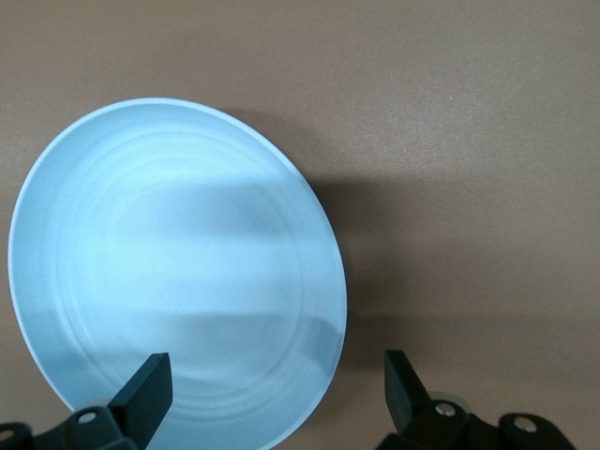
Looking at the point at (577,72) and the point at (119,362), what sits nearer the lens is the point at (577,72).
The camera depth at the blue plate at (178,272) is 21.2 cm.
In camera coordinates, the point at (70,331) has a depth of 22.3 cm.
The camera's distance to the point at (391,378) comes out to 13.5 cm.
The range from the camera to the point at (256,17) is 18.9 cm.
Seen from the camera, the point at (436,202) lies at a depth of 18.5 cm.
The straight-line distance between the blue plate at (178,272) and the point at (436,202) is 14.8 cm.
